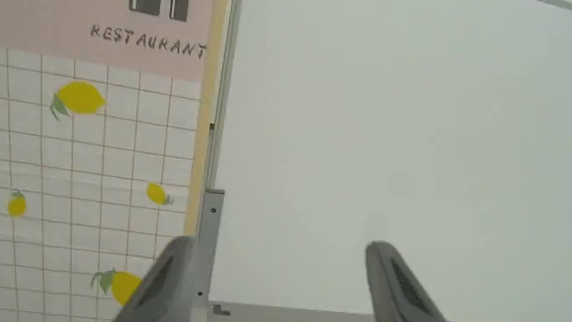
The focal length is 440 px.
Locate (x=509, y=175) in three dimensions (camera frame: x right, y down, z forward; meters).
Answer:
(0.518, 0.036, 1.026)

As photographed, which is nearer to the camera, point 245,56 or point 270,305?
point 245,56

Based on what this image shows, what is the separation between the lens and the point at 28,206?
717 millimetres

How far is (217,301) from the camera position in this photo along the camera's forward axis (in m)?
1.036

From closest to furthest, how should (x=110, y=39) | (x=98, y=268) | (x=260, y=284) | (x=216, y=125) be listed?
(x=110, y=39)
(x=98, y=268)
(x=216, y=125)
(x=260, y=284)

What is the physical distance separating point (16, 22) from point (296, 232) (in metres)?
0.665

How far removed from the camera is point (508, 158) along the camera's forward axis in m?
1.011

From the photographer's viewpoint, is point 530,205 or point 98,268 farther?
point 530,205

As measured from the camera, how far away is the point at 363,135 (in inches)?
37.45

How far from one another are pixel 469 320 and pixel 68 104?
1087 mm

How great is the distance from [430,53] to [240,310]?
73.1 centimetres

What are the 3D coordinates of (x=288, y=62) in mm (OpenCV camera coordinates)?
(6, -191, 886)

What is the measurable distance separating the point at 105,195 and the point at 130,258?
129 millimetres

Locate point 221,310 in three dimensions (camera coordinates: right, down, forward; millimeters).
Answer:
(-162, 383, 1069)

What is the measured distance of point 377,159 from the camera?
3.188ft

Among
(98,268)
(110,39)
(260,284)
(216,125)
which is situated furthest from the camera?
(260,284)

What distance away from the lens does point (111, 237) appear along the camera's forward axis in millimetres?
752

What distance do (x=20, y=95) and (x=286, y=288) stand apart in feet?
2.290

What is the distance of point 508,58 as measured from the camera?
94.3 centimetres

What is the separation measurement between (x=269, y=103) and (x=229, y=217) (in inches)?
10.51

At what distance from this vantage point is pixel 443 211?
3.387 feet

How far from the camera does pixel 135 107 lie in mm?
698
